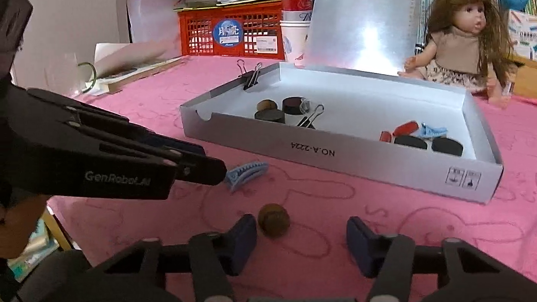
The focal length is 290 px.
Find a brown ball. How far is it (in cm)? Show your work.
Position in the image: (273, 221)
Endpoints: (273, 203), (273, 239)
Size in pixels = 239 - 203 = 36 px
True size: about 2.2 cm
Distance = focal length * true size / size in pixels = 290 * 2.2 / 36 = 17.7 cm
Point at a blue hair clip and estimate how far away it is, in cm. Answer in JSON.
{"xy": [246, 171], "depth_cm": 21.5}
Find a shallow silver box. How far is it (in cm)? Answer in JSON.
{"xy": [344, 154], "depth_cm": 21.9}
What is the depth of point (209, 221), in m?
0.181
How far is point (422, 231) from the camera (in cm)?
17.2
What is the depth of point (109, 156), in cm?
9.3
